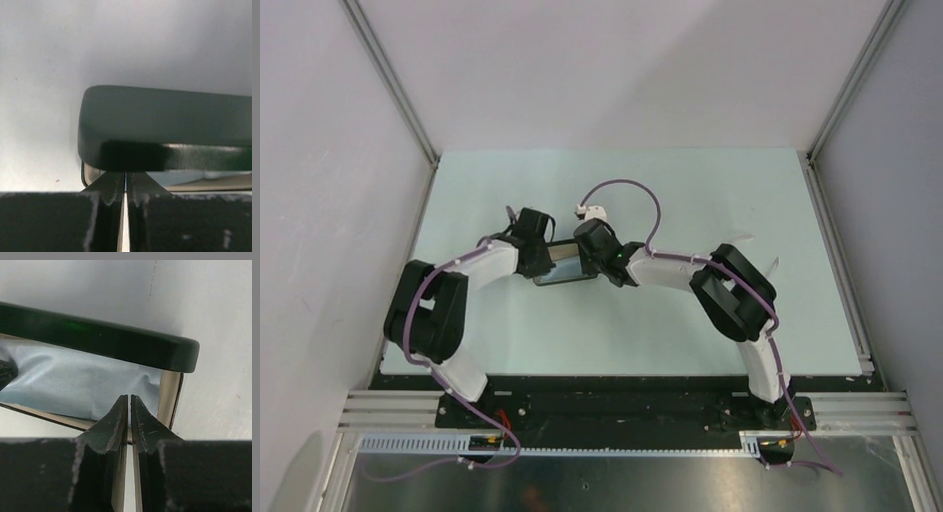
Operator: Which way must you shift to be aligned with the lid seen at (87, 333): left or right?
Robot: left
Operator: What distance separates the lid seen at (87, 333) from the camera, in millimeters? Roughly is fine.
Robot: around 97 millimetres
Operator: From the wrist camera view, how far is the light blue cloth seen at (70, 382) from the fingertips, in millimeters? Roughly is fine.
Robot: around 57 millimetres
